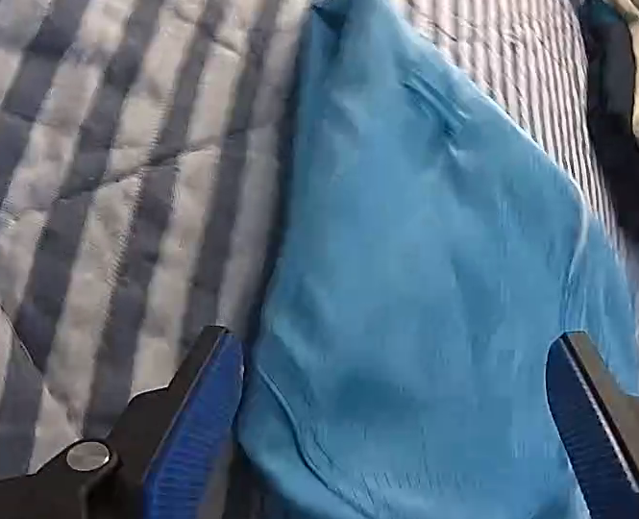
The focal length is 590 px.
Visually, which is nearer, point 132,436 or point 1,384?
point 132,436

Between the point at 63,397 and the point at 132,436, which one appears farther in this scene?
the point at 63,397

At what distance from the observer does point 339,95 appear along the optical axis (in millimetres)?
196

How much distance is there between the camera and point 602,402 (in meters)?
0.087

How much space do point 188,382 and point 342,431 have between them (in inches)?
3.16

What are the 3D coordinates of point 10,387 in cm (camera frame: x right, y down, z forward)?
(-6.6, 2.9, 11.3)

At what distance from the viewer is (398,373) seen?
0.601 feet

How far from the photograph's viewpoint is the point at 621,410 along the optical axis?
0.084m

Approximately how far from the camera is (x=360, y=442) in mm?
170

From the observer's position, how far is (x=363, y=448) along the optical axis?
16.9 centimetres

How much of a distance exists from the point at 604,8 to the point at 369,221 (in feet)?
1.874

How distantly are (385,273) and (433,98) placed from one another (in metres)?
0.084

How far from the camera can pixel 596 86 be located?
0.540m

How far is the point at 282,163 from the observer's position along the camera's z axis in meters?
0.188

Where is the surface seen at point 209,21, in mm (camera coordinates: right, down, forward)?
(-35, -72, 172)

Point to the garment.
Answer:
(428, 292)

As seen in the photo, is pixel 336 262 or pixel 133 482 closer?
pixel 133 482

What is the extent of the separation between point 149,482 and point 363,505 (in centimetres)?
9.6
